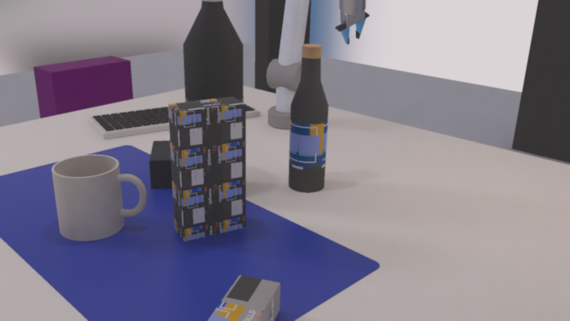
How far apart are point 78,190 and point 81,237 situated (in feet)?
0.226

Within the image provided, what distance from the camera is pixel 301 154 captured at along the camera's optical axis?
887 mm

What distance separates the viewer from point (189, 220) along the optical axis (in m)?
0.742

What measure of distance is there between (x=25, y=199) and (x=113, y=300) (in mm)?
327

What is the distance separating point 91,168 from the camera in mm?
796

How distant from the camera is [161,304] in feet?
2.029

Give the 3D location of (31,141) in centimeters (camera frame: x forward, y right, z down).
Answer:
(110.5, -49.8, -3.7)

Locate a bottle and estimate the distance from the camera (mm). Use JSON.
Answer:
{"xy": [308, 126], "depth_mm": 868}

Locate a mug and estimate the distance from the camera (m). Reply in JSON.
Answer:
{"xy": [92, 197], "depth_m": 0.727}

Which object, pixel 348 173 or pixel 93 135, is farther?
pixel 93 135

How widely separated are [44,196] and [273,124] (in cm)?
50.9

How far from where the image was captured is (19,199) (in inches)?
33.85

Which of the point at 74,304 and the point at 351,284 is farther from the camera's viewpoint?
the point at 351,284

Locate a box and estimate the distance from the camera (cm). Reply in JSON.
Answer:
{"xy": [208, 166], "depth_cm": 72.9}

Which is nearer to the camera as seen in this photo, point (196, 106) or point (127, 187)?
point (196, 106)

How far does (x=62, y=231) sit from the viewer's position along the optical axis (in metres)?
0.755

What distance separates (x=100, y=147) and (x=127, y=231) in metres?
0.362

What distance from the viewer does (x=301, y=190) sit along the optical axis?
2.978 feet

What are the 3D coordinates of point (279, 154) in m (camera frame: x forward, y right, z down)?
(1.071, -0.010, -0.012)

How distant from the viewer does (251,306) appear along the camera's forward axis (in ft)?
1.836
